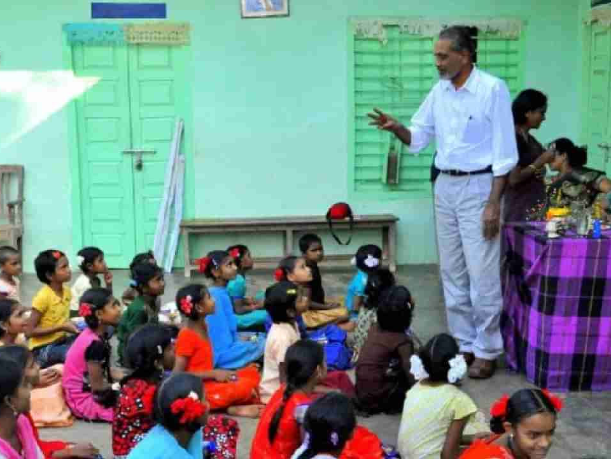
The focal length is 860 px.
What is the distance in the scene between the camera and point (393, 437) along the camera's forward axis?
4.44 metres

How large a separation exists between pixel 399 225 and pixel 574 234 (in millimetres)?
3925

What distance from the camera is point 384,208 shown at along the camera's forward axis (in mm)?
8772

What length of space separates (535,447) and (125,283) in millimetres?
5675

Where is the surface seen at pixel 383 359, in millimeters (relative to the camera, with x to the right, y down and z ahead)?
(414, 692, 4610)

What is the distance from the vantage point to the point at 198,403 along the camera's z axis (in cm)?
308

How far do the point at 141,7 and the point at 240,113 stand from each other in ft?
4.65

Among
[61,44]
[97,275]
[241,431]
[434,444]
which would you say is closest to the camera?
[434,444]

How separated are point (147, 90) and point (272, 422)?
5.52m

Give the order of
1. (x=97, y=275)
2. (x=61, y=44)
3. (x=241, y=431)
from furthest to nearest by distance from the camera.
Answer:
(x=61, y=44), (x=97, y=275), (x=241, y=431)

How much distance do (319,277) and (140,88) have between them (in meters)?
3.13

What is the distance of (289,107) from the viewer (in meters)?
8.70

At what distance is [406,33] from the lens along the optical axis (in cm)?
858

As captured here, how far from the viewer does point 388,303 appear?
181 inches

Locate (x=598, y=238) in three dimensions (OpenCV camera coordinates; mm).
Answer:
(1611, 47, 4825)

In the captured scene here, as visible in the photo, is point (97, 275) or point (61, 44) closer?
point (97, 275)

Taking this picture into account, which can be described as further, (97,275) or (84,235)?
(84,235)

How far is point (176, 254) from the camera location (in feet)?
28.6

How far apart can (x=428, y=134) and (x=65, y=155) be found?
4.43 meters

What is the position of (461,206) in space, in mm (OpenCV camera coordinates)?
(929, -139, 5204)

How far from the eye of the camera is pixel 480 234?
5158 mm

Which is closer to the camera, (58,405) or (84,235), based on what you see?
(58,405)

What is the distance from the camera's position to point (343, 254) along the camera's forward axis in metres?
8.79
